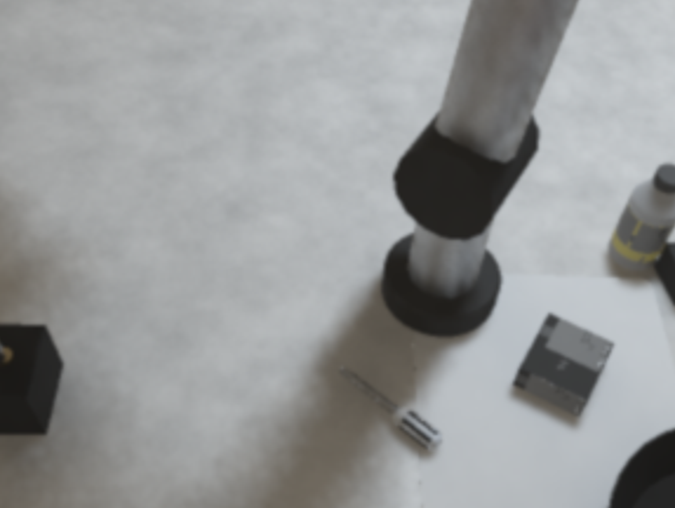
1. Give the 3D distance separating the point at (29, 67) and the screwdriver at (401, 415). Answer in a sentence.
The straight-line distance between the point at (29, 67) and the screwdriver at (401, 415) is 65.7 cm.
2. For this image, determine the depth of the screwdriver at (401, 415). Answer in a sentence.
The estimated depth of the screwdriver at (401, 415) from the camera is 69.8 cm.
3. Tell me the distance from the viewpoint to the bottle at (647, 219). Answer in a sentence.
In camera coordinates, the bottle at (647, 219) has a depth of 79.4 cm.
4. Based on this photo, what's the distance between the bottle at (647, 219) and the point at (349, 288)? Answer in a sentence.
The bottle at (647, 219) and the point at (349, 288) are 31.2 cm apart.
